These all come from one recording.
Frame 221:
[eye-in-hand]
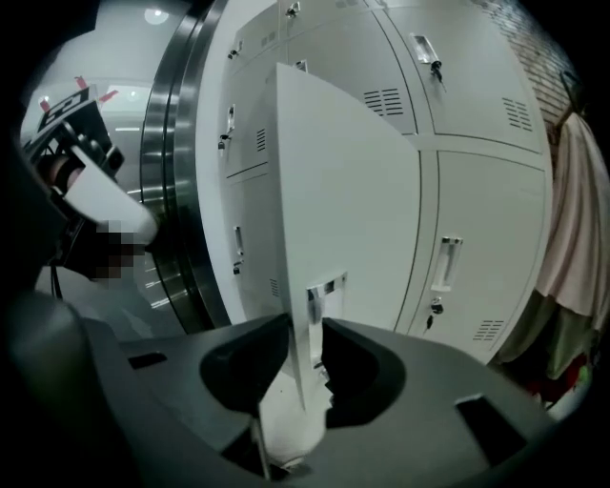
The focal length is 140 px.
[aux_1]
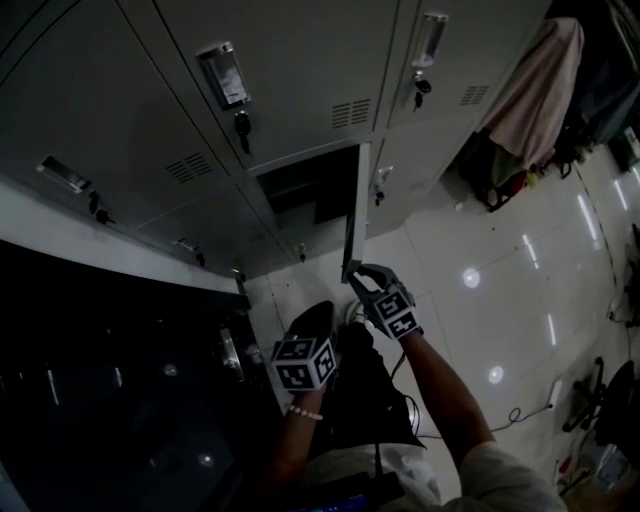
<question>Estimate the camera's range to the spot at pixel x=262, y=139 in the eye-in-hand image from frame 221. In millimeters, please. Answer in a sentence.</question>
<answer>Seen from the camera, the spot at pixel x=262, y=139 in the eye-in-hand image from frame 221 lies at a depth of 333 mm.</answer>
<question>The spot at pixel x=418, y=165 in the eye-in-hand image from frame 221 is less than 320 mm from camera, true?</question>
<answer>yes</answer>
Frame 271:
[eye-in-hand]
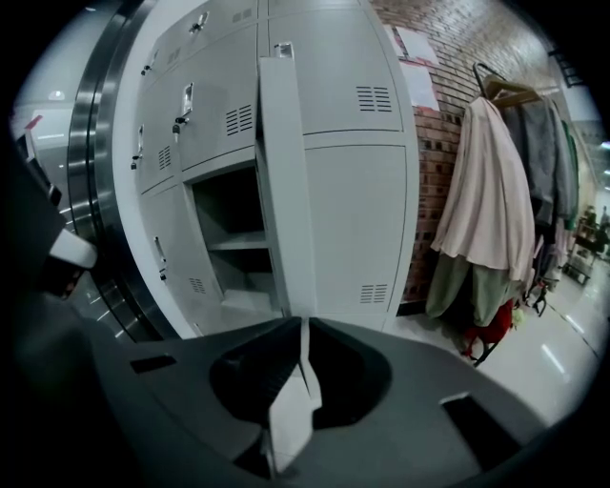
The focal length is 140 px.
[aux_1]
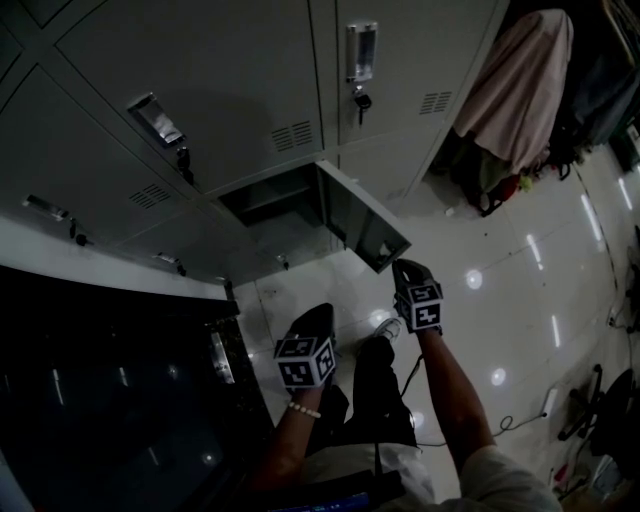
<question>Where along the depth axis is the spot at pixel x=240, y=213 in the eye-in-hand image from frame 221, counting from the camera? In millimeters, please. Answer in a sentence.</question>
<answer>The picture puts the spot at pixel x=240, y=213 in the eye-in-hand image from frame 221 at a depth of 446 mm.</answer>
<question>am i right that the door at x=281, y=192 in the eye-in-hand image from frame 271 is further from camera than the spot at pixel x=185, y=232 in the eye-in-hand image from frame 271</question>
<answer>no</answer>
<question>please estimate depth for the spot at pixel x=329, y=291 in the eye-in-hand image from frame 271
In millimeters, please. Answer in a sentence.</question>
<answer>The spot at pixel x=329, y=291 in the eye-in-hand image from frame 271 has a depth from the camera of 354 mm.</answer>
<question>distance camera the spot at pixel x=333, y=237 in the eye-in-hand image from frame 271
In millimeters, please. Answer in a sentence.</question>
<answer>In camera coordinates, the spot at pixel x=333, y=237 in the eye-in-hand image from frame 271 has a depth of 304 mm.</answer>
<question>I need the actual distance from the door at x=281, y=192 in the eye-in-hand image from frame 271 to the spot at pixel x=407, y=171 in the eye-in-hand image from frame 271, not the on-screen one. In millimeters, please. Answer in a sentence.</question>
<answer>From the door at x=281, y=192 in the eye-in-hand image from frame 271 to the spot at pixel x=407, y=171 in the eye-in-hand image from frame 271 it is 287 mm.</answer>
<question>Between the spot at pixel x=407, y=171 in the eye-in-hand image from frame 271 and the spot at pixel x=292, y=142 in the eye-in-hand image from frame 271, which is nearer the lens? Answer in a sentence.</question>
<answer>Depth-wise, of the spot at pixel x=292, y=142 in the eye-in-hand image from frame 271 and the spot at pixel x=407, y=171 in the eye-in-hand image from frame 271, the nearer is the spot at pixel x=292, y=142 in the eye-in-hand image from frame 271.</answer>
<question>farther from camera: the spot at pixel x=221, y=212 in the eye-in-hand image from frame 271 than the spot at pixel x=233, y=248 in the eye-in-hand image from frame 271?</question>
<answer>yes</answer>
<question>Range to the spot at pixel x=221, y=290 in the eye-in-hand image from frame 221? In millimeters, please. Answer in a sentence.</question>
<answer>The spot at pixel x=221, y=290 in the eye-in-hand image from frame 221 sits 514 mm from the camera.</answer>
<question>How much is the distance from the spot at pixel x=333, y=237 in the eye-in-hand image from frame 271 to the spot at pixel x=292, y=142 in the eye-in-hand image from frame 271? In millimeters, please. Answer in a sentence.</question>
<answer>In the real scene, the spot at pixel x=333, y=237 in the eye-in-hand image from frame 271 and the spot at pixel x=292, y=142 in the eye-in-hand image from frame 271 are separated by 245 mm, point to point.</answer>
